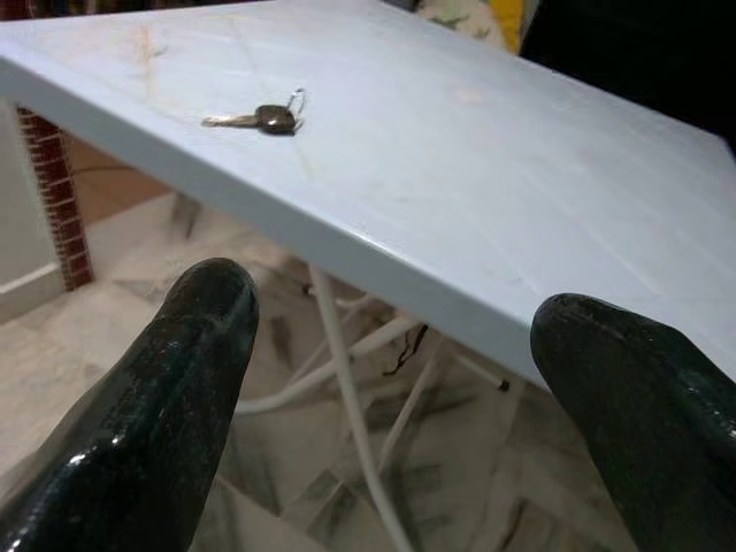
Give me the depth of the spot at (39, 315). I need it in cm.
~104 centimetres.
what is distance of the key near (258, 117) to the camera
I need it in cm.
~40 centimetres.
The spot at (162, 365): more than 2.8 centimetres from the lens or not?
Yes.
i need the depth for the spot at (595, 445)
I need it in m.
~0.08 metres.
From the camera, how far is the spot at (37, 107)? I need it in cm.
~39 centimetres.
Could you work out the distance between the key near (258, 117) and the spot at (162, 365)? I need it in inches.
~15 inches.
